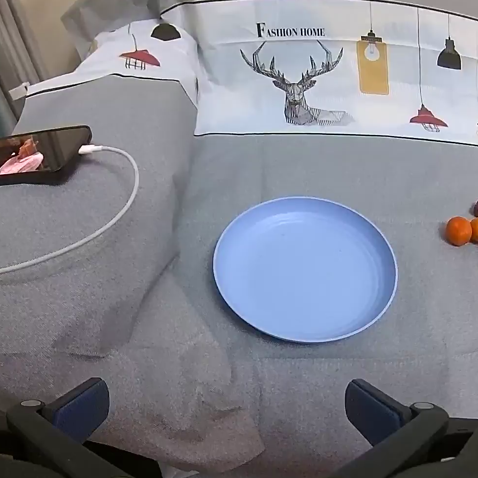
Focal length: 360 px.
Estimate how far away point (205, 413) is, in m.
0.281
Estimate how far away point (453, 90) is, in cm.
53.4
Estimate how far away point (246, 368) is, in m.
0.334
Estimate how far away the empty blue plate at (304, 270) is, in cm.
38.3
